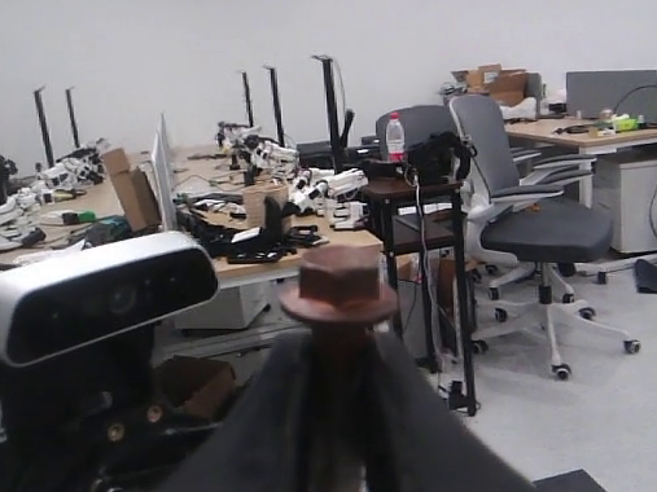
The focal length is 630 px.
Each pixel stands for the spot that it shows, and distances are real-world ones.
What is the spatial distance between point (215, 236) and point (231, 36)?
2831 millimetres

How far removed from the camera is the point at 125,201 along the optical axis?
2.128m

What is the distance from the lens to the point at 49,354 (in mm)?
188

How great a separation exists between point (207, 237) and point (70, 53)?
9.636ft

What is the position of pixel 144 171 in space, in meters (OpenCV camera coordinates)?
(-0.639, -0.260, 2.207)

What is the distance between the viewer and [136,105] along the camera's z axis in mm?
4433

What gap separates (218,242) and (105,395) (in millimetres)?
1714

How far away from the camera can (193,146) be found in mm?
4558

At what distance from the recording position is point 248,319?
317.9 cm

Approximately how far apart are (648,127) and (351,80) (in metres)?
2.053

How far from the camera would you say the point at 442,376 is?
252.7 cm

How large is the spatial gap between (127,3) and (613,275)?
11.399 ft

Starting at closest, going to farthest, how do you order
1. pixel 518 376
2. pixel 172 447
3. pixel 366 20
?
pixel 172 447 < pixel 518 376 < pixel 366 20

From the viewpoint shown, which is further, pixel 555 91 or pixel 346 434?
pixel 555 91

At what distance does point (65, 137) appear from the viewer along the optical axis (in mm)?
4382

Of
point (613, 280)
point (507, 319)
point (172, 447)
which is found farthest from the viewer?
point (613, 280)

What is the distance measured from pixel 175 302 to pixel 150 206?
80.96 inches

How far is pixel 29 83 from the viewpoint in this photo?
4269 millimetres

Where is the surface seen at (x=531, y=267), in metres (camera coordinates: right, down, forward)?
(0.961, 0.100, 3.010)

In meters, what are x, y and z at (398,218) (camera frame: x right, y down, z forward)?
(0.237, -0.094, 2.139)

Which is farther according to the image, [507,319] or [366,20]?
[366,20]

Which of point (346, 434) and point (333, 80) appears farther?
point (333, 80)

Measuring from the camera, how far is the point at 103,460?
0.195m
